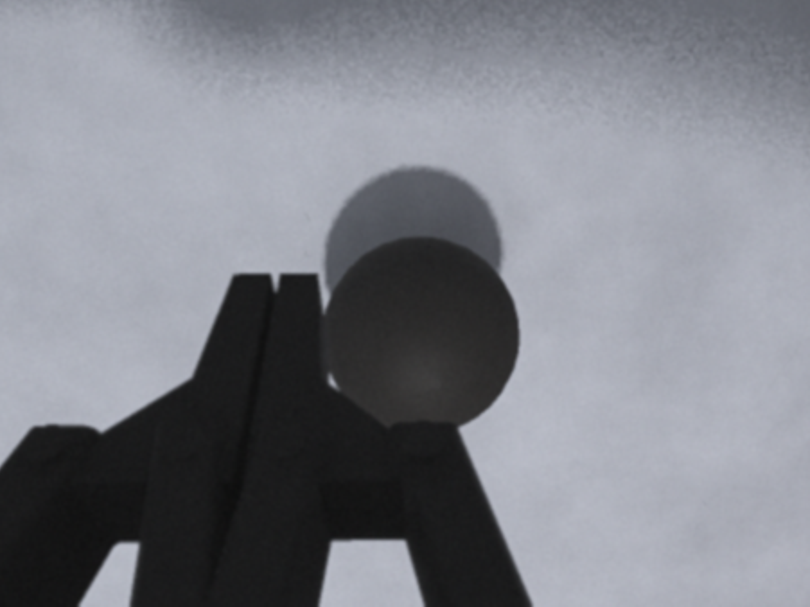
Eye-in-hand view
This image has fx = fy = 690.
Tell me the distance from the viewpoint to the ball at (422, 333).

201 mm

What forward distance along the tool axis separates the fingertips from pixel (29, 176)?

119 mm

What is the Euclidean distance from the gripper fingertips to pixel (677, 176)?

203 mm

How far does the TCP still need to travel forward to reach the level of pixel (112, 221)?

115 mm

Does the ball at (422, 333) appear on the right-hand side relative to the gripper? (yes/no)

yes

Is pixel (29, 176) leftwards compared to the claw? (yes/no)

yes

